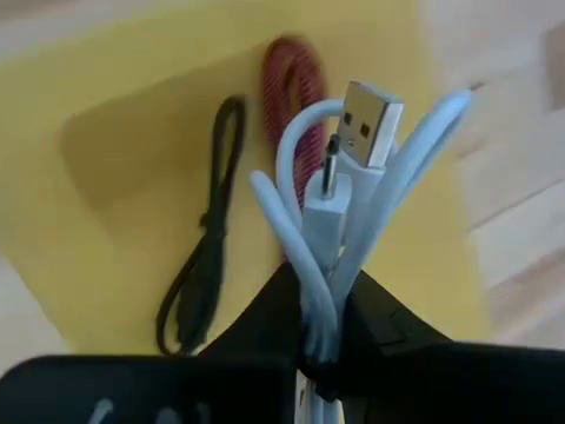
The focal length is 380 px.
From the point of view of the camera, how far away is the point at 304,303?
7.9 cm

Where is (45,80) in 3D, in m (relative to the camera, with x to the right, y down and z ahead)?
(-0.086, -0.048, 0.134)

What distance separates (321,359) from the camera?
0.261ft

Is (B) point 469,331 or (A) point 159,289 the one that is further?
(B) point 469,331

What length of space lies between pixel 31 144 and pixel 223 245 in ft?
0.274

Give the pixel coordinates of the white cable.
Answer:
(328, 177)

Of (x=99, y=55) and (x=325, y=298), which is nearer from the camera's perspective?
(x=325, y=298)

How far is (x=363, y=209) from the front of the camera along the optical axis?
7.9 centimetres

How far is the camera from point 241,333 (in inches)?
2.55

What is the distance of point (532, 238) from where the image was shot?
9.54 inches

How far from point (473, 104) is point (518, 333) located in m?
0.156

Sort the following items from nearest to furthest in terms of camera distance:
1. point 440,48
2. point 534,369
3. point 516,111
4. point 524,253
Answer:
point 534,369 → point 440,48 → point 516,111 → point 524,253

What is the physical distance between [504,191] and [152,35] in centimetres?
20.4

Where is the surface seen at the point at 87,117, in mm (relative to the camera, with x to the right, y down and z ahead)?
(-74, -36, 141)

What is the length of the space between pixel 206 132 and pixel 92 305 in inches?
3.40

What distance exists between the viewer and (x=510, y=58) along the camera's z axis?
0.686ft

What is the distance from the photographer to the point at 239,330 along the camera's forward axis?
0.216ft

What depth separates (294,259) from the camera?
0.077 m
